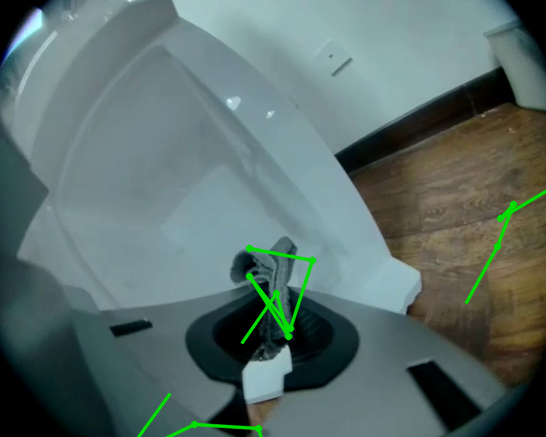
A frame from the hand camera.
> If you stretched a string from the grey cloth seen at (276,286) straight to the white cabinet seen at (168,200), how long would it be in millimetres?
268
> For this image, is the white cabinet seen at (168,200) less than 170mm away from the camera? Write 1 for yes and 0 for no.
0
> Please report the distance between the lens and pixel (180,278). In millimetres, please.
252
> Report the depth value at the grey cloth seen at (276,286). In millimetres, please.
96
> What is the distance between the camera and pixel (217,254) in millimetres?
256
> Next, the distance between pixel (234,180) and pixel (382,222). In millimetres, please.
297
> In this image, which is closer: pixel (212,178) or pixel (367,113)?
pixel (212,178)
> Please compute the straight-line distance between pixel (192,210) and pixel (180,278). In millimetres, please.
147
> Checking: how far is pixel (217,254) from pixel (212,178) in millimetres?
143
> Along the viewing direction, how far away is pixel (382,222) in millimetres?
232
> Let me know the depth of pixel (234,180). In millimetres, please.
242
